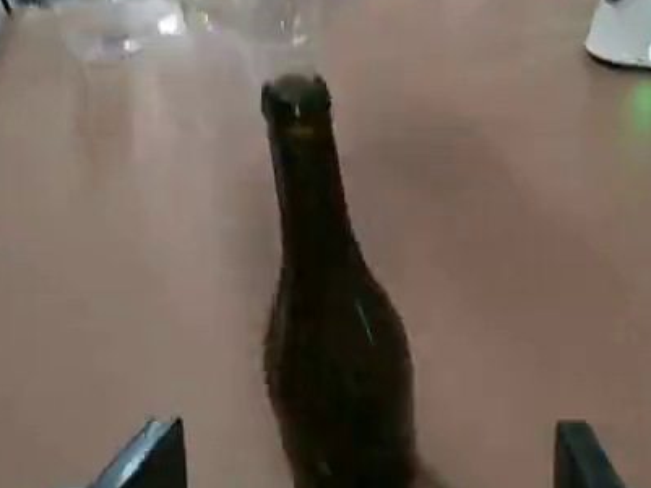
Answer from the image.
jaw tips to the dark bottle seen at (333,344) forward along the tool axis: 17.9 centimetres
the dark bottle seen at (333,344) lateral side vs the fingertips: left
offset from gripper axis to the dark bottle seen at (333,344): 3.4 centimetres left; 3.7 centimetres down
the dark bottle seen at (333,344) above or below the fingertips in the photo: above
